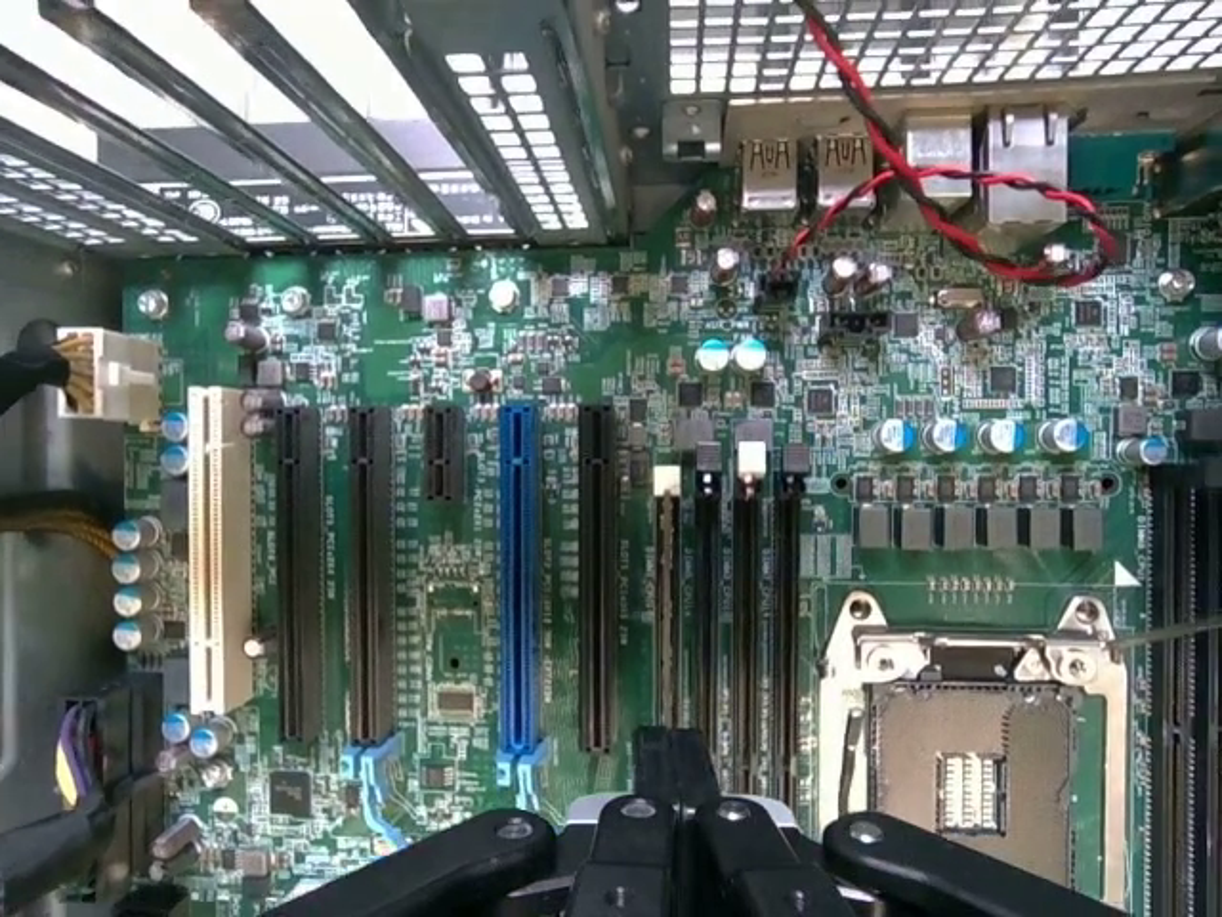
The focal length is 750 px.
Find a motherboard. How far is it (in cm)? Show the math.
Pixel: (503, 507)
Edge pixels: (161, 544), (1197, 542)
Span in pixels = √((1197 − 161)² + (544 − 542)²) = 1036 px
Real span ≈ 27.4 cm
Distance = focal length × real span / span in pixels = 750 × 27.4 / 1036 = 19.8 cm
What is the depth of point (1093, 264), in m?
0.188
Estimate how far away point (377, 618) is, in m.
0.197
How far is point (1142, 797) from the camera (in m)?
0.189
